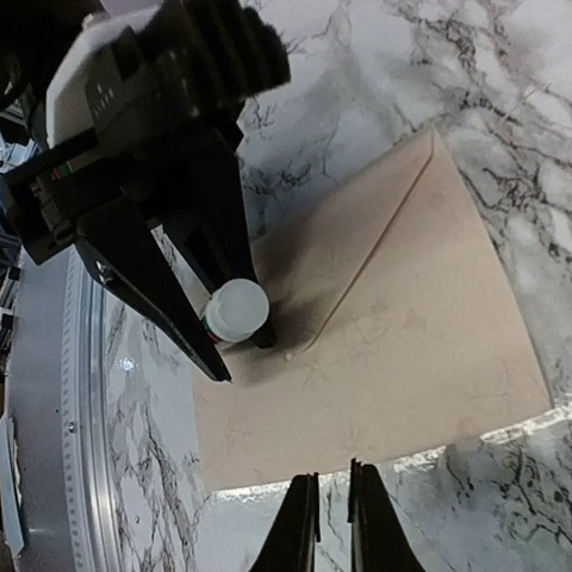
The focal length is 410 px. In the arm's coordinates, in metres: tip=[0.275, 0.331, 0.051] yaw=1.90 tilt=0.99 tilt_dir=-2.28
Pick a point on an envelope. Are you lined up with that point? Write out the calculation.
Envelope: pixel (403, 356)
Where the gripper would land if lowered straight down: (399, 473)
Gap right in the image ≈ 0.004 m
Gap up in the image ≈ 0.039 m
Image right, in the arm's axes = (cos(yaw), sin(yaw)) = (cos(1.90), sin(1.90)) = (-0.323, 0.946)
Image up, in the arm's axes = (-sin(yaw), cos(yaw)) = (-0.946, -0.323)
Move = gap right × image right + gap up × image up = 0.004 × (-0.323, 0.946) + 0.039 × (-0.946, -0.323) = (-0.038, -0.009) m
Target = tip + move = (0.275, 0.331) + (-0.038, -0.009) = (0.237, 0.322) m
Distance to move = √((-0.038)² + (-0.009)²) = 0.039 m
Lined up (within 0.02 m)? 0.039 ≥ 0.02, so no
